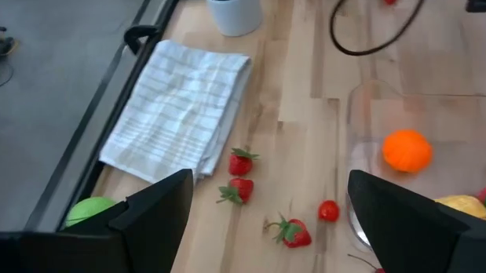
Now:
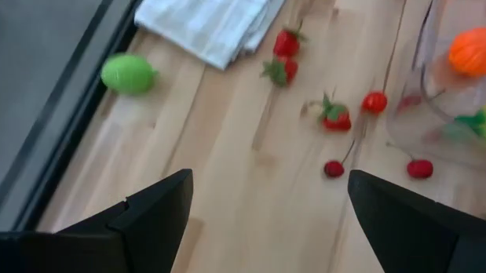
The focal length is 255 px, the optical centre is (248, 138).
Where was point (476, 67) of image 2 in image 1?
[406, 168]
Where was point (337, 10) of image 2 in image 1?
[281, 122]
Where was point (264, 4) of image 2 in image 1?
[215, 130]
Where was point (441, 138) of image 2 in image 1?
hidden
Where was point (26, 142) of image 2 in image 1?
out of view
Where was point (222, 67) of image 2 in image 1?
hidden
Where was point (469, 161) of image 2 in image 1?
hidden
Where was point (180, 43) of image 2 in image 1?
[142, 178]
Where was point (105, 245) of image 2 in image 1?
on the gripper
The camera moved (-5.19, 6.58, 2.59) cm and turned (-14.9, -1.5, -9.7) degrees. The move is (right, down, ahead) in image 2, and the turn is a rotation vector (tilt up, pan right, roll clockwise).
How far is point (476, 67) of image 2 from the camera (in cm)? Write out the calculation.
In image 1: (406, 168)
Lens distortion: small
With the camera's turn undone = (406, 168) rotated by (14.9, 1.5, 9.7) degrees = (412, 129)
Parallax in x = 412 - 476 = -64 px
Pixels from centre = 412 - 248 = 164 px
Depth = (focal length × move right - pixels from centre × move ahead) / parallax = (255 × (-5.19) - 164 × 2.59) / (-64) = (-1323.45 - 424.76) / (-64) = -1748.21 / (-64) = 27.3 cm
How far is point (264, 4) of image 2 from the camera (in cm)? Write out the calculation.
In image 1: (215, 130)
Lens distortion: small
With the camera's turn undone = (215, 130) rotated by (14.9, 1.5, 9.7) degrees = (228, 57)
Parallax in y = 57 - 4 = 53 px
Pixels from centre = 57 - 138 = -81 px
Depth = (focal length × move down - pixels from centre × move ahead) / parallax = (255 × 6.58 - (-81) × 2.59) / 53 = (1677.9 - (-209.79)) / 53 = 1887.69 / 53 = 35.6 cm
